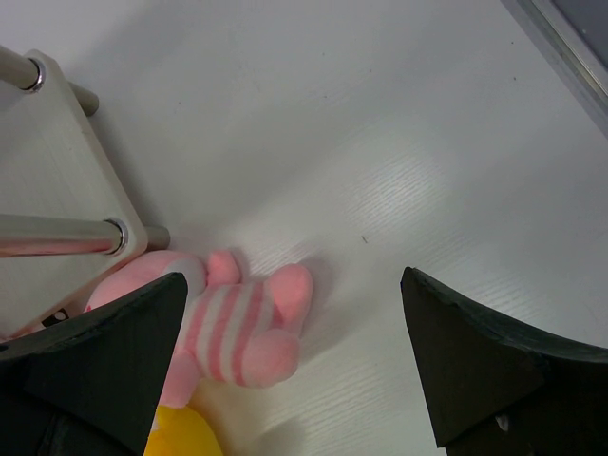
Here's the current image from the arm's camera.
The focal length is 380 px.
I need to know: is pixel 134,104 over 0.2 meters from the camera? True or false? True
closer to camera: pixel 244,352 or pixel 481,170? pixel 244,352
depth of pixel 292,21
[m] 0.339
